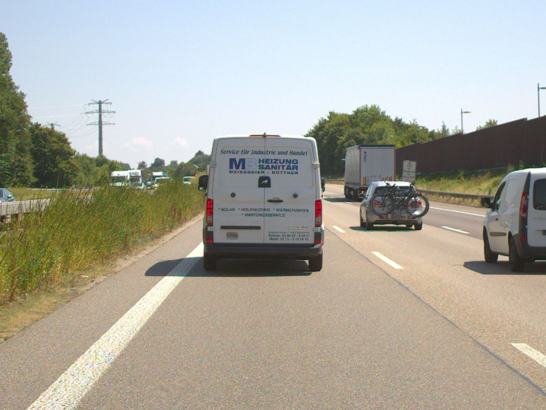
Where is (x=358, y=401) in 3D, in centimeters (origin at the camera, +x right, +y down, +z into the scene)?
(60, 136, 999)

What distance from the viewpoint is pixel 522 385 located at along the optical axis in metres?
10.8

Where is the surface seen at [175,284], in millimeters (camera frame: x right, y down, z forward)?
(-1399, 1149, 20723)

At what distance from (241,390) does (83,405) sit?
50.8 inches

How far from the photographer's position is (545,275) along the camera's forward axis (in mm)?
23688

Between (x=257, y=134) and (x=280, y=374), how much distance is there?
11.2 meters

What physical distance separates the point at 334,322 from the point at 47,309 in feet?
12.2

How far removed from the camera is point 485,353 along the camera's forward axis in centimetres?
1291

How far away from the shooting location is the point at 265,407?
31.6 ft

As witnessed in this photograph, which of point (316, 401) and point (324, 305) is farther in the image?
point (324, 305)

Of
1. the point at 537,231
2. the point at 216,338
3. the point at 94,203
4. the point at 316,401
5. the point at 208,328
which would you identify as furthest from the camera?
the point at 94,203

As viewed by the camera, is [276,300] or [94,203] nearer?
[276,300]

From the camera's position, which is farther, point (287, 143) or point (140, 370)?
point (287, 143)

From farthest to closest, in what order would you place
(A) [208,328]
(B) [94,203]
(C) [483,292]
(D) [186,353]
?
(B) [94,203], (C) [483,292], (A) [208,328], (D) [186,353]

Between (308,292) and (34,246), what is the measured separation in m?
3.83

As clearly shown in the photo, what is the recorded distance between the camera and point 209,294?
753 inches

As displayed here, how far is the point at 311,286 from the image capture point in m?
20.8

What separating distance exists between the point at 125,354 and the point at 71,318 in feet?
11.0

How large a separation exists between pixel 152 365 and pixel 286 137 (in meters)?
10.8

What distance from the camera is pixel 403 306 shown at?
1759 cm

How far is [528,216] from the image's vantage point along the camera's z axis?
24.2 m

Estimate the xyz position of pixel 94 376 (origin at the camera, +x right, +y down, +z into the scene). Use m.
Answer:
(-1.39, 1.32, 11.16)

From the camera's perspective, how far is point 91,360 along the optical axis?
12099mm
